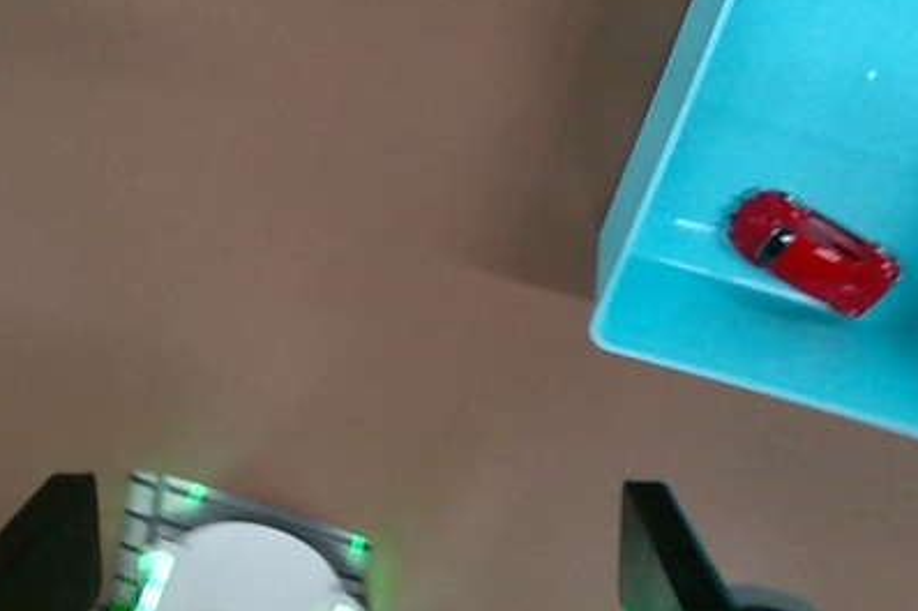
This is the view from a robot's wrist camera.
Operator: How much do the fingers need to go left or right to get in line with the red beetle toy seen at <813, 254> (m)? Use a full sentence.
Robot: Measured sideways from the fingers, the position of the red beetle toy seen at <813, 254> is 0.23m right.
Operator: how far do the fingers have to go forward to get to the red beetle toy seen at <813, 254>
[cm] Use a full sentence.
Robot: Looking down the gripper's axis, the fingertips are behind the red beetle toy seen at <813, 254> by 33cm.
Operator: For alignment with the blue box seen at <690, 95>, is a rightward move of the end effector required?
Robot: Yep
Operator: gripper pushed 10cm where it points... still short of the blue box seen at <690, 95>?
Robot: Yep
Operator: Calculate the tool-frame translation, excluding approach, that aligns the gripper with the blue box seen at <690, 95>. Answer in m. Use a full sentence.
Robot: The in-plane displacement from the gripper axis to the blue box seen at <690, 95> amounts to 0.13m right and 0.07m up.
